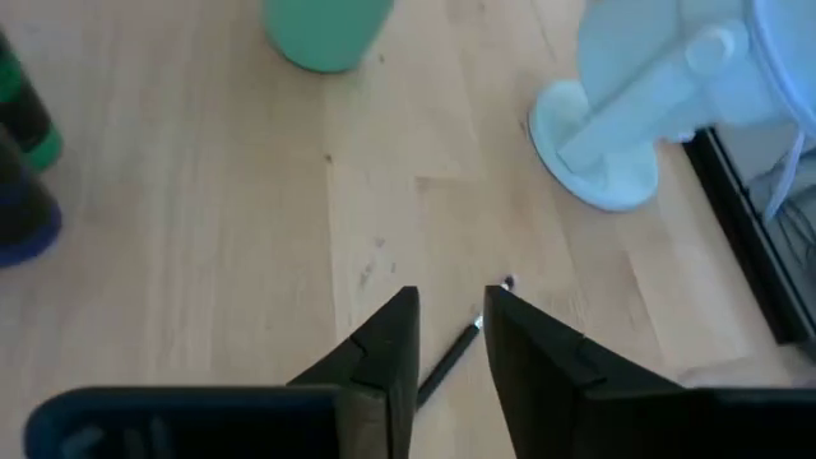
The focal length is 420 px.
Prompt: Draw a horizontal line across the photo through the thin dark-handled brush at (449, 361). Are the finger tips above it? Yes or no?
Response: yes

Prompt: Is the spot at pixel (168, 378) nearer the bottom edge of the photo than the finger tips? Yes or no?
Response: yes

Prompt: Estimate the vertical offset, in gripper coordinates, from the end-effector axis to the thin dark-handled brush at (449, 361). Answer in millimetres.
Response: 62 millimetres down

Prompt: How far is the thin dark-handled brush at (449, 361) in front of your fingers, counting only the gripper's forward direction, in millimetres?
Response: about 55 millimetres

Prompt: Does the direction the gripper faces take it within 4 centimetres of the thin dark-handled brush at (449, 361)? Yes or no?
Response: no

